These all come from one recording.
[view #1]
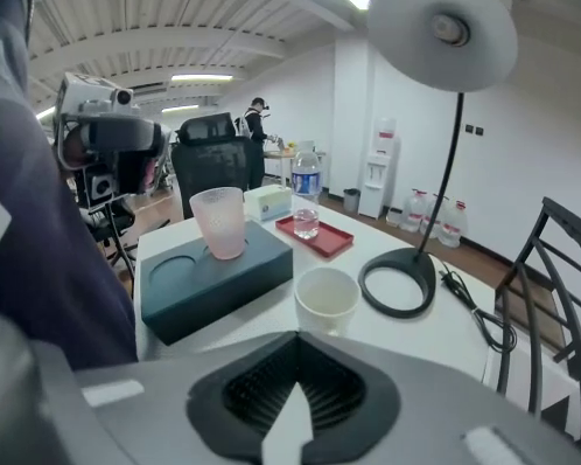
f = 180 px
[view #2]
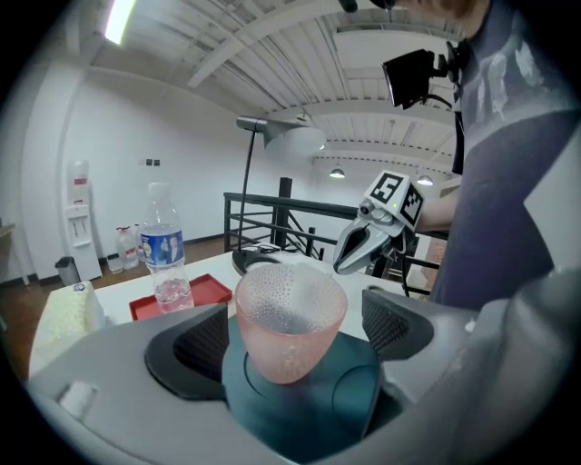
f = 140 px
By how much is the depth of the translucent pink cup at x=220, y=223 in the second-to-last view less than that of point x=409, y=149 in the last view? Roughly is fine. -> 254 centimeters
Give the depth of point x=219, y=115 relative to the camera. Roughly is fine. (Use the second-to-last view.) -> roughly 91 centimeters
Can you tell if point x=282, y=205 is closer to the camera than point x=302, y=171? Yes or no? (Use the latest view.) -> yes
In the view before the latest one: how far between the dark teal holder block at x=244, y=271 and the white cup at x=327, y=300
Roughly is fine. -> roughly 13 centimeters
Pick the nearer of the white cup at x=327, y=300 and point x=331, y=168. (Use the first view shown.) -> the white cup at x=327, y=300
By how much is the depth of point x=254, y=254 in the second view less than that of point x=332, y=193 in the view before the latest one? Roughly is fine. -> 249 centimeters
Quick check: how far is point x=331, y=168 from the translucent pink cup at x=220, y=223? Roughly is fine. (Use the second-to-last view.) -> roughly 289 centimeters
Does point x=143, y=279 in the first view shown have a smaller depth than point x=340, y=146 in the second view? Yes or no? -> yes
